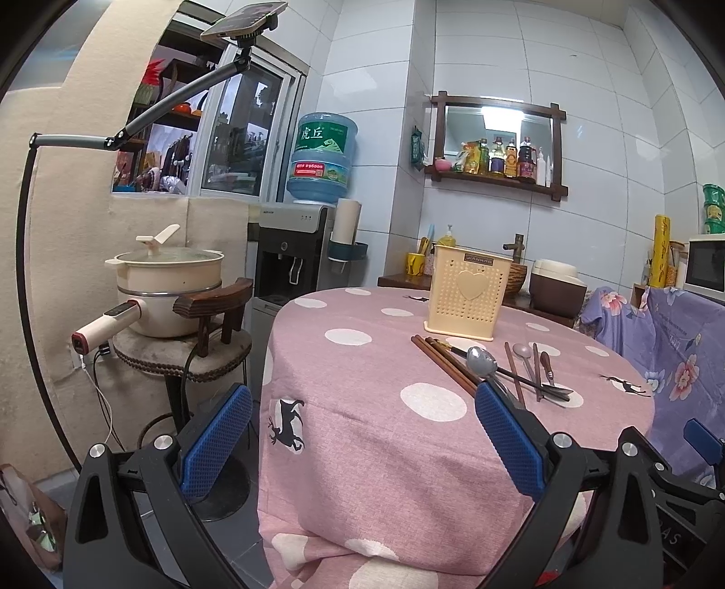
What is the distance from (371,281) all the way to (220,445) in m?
1.151

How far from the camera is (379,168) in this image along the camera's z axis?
43.65 inches

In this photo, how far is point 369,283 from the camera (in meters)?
1.221

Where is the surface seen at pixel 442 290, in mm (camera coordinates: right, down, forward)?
(138, -23, 471)

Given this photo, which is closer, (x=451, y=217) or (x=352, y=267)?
(x=352, y=267)

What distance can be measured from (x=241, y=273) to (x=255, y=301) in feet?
0.456

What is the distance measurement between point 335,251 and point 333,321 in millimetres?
582

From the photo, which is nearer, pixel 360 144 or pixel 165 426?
pixel 165 426

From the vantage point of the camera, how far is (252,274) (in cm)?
114.3

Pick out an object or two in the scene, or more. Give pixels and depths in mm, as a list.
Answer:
- holder (469, 292): 462 mm

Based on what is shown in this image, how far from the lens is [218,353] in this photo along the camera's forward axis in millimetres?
532

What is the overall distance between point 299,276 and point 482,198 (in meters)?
1.008

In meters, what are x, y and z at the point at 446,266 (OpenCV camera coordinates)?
(0.142, -0.064, 0.459)

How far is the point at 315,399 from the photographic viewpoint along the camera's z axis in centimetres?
25.4

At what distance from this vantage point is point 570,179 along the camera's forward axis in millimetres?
1036

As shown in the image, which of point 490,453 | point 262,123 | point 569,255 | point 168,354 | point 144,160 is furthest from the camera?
point 569,255

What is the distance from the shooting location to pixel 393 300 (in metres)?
0.718

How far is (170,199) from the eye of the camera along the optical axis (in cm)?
72.5
